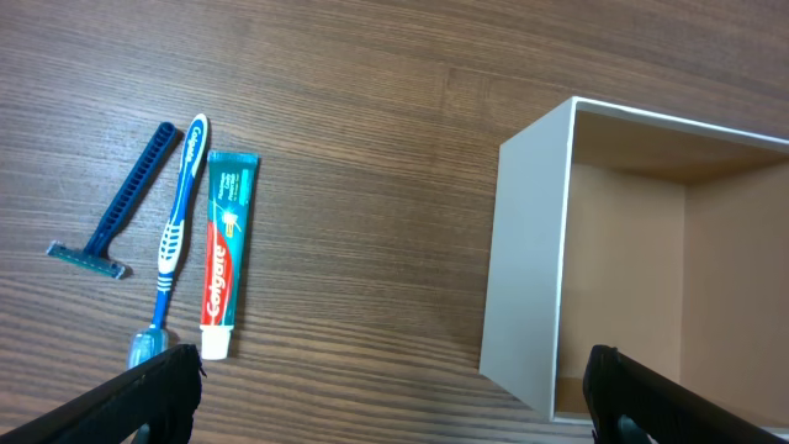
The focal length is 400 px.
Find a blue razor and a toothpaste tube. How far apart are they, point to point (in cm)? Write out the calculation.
Blue razor: at (89, 258), depth ≈ 25.7 cm
Toothpaste tube: at (231, 165), depth ≈ 28.7 cm
Gap in the image plane ≈ 10.3 cm
Depth gap = 28.7 - 25.7 = 3.0 cm
Straight-line distance = √(gap in the image plane² + depth gap²) = √(10.3² + 3.0²) = 10.7 cm
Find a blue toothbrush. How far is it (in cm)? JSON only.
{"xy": [149, 341], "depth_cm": 26.1}
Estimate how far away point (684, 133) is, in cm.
25.8
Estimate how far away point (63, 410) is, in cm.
6.3
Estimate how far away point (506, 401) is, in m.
0.311
